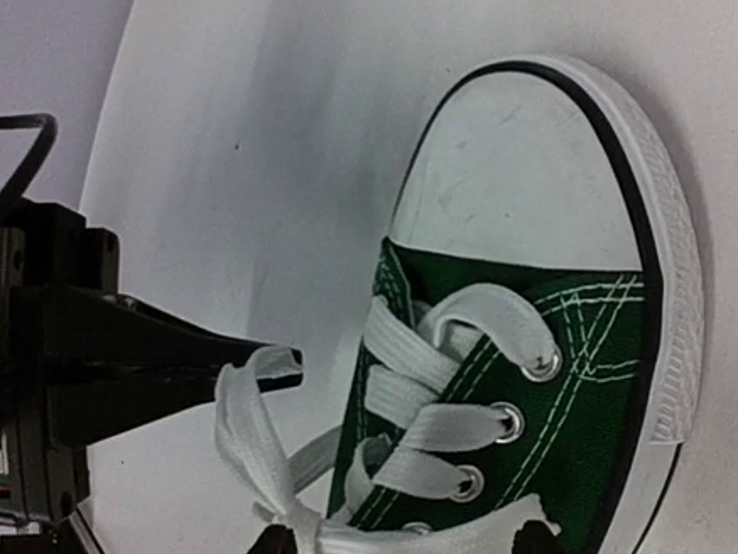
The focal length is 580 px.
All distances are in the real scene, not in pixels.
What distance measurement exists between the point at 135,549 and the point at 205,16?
0.390m

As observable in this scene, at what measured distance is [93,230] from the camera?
199 millimetres

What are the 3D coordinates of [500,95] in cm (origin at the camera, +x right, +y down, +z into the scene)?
(3.1, -4.3, 13.1)

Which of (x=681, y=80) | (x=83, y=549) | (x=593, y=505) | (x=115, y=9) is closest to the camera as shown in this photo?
(x=593, y=505)

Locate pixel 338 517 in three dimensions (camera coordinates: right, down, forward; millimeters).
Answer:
(-8, 58, 133)

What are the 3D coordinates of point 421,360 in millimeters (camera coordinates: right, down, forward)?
(12, 19, 133)

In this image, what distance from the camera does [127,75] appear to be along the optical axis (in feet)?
1.677

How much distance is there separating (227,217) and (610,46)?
0.713 ft

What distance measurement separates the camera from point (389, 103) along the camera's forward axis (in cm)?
22.3

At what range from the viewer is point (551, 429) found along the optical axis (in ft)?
0.396

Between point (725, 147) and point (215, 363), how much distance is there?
156 mm

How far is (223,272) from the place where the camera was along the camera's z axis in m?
0.304

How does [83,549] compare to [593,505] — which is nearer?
[593,505]

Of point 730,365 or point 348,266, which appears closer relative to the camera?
point 730,365

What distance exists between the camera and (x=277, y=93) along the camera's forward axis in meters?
0.287

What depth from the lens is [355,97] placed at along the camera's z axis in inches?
9.43

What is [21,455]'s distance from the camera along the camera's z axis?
0.472ft

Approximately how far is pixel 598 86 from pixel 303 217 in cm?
15.8

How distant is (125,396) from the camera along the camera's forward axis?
0.518ft

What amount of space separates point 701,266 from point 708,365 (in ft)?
0.083

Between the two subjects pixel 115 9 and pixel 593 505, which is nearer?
pixel 593 505

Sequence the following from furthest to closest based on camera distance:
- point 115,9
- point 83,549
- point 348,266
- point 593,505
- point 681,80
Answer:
point 115,9 → point 83,549 → point 348,266 → point 681,80 → point 593,505

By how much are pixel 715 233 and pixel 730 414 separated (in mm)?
46
